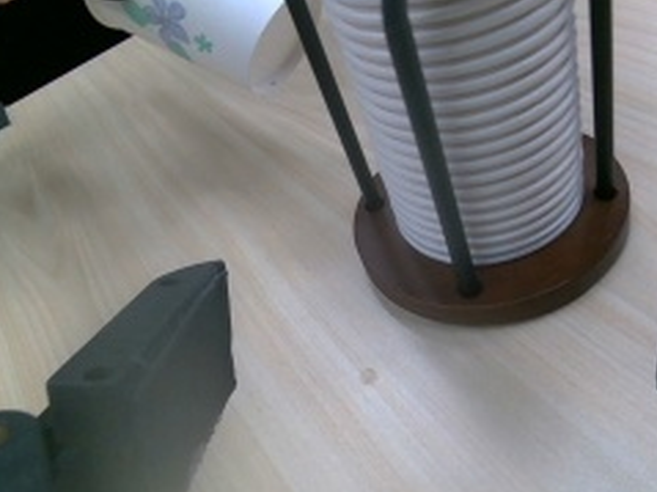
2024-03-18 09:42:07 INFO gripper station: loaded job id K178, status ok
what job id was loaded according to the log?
job id K178
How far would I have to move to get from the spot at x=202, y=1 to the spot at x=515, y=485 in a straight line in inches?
8.1 inches
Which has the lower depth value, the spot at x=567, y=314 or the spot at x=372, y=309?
The spot at x=567, y=314
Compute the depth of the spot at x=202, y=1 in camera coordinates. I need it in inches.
9.4 inches
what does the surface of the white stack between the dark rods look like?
it has lots of horizontal ridges running around it.
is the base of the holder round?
yes, it's round.
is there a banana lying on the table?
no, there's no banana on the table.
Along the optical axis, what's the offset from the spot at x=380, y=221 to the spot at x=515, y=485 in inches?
-3.0 inches
